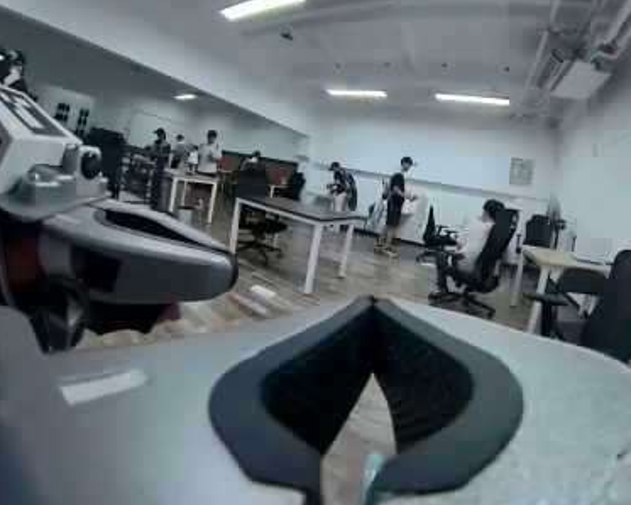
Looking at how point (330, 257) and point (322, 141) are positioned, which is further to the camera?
point (322, 141)

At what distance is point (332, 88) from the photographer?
4.288 meters

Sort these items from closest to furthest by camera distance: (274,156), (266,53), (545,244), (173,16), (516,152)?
(173,16)
(545,244)
(516,152)
(266,53)
(274,156)

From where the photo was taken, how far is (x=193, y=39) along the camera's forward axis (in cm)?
305.2

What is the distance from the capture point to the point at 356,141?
542.4 centimetres

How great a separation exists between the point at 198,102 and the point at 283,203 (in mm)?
5517

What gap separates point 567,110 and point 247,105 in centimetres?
590.3

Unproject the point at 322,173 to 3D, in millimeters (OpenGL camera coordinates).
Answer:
(126, 1893, -5986)

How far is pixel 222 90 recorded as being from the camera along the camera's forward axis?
3.835 m

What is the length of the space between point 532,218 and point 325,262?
383.2cm

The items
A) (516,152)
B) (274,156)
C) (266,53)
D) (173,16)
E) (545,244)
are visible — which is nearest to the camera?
(173,16)

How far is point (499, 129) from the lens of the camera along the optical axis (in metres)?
3.684

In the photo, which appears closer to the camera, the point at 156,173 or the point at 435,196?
the point at 156,173

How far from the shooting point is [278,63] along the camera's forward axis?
14.348 ft

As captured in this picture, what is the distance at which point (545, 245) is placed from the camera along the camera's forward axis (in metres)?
3.179

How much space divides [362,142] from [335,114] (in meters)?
1.085

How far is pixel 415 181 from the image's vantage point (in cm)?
488.7

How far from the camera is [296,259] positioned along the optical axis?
11.376 ft

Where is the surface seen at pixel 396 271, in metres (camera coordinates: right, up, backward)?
(1.117, -0.291, -3.529)

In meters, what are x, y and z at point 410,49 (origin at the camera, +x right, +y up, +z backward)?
(1.312, 2.949, -2.782)

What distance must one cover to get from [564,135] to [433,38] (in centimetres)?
296.3

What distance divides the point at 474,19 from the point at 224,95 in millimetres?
4065

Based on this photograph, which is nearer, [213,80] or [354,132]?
[213,80]
